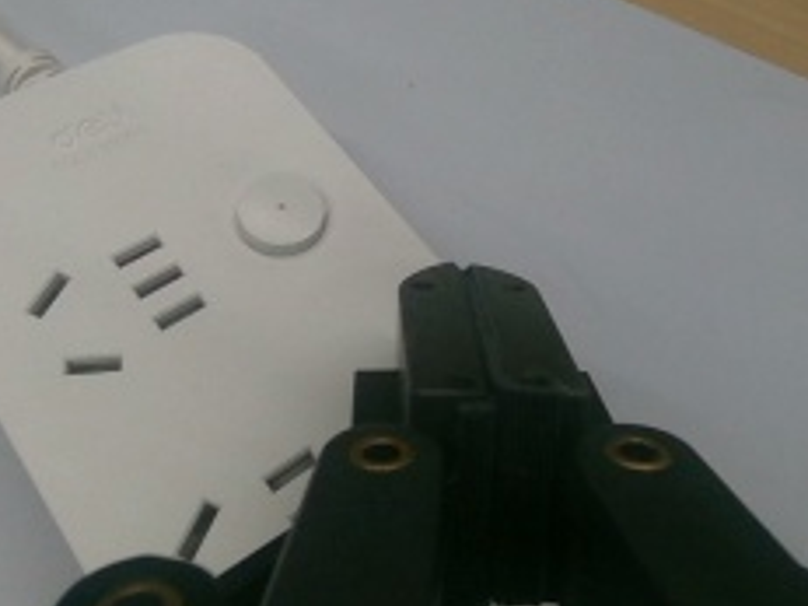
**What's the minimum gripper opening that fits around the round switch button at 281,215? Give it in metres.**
I'd estimate 0.014 m.

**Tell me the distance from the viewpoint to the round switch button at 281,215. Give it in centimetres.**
About 12.1 cm from the camera.

